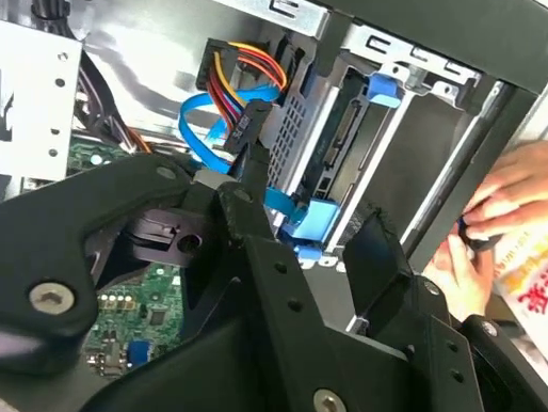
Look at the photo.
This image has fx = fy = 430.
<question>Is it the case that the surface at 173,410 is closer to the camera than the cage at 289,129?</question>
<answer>Yes</answer>
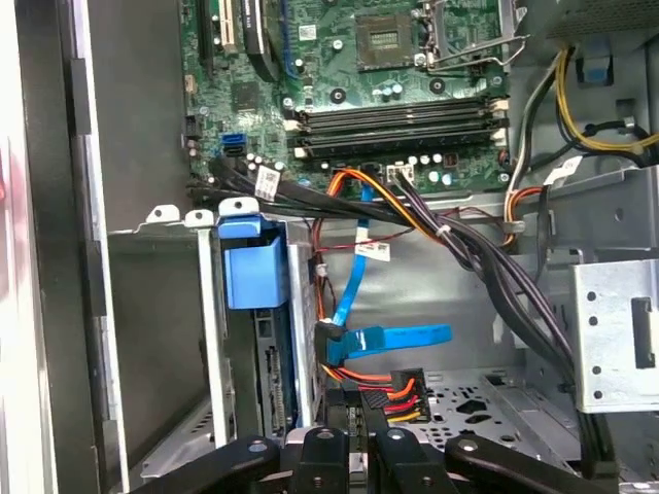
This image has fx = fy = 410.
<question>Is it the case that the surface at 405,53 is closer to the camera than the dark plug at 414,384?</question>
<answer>No</answer>
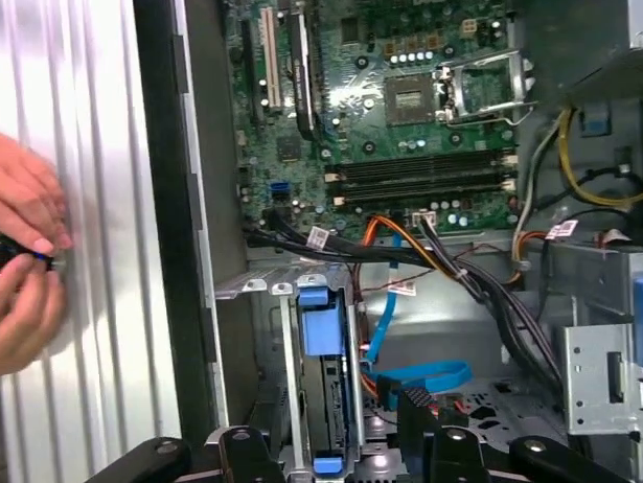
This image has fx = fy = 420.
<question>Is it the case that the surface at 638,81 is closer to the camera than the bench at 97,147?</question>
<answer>Yes</answer>
